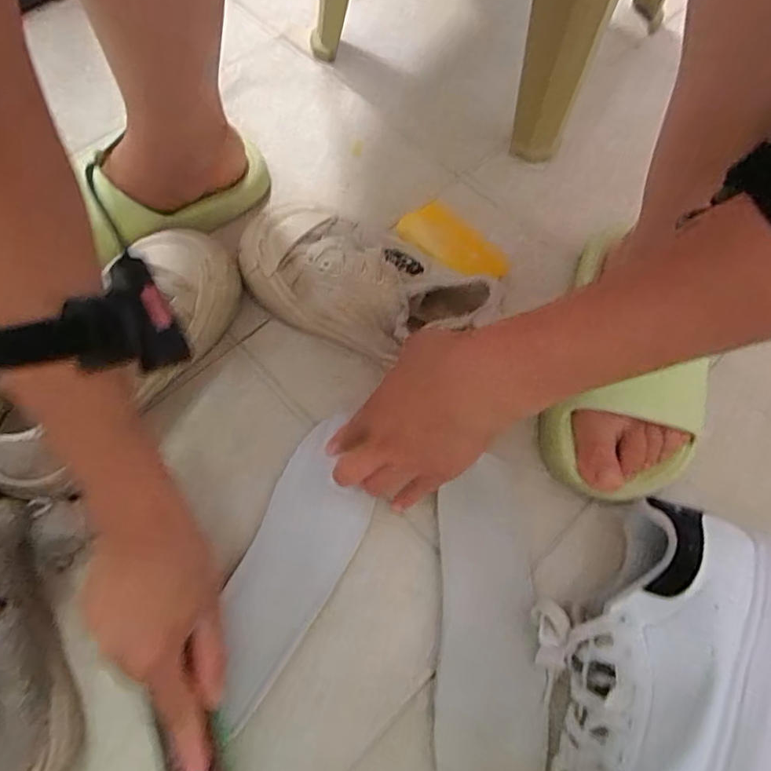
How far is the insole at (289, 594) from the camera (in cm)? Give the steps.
Opposite edges: (342, 416), (228, 735)
Physical span ≈ 25.2 cm
Span in pixels = √((342 - 228)² + (735 - 416)²) = 339 px
Focal length ≈ 510 px
Distance = focal length · physical span / span in pixels = 510 · 25.2 / 339 = 37.9 cm
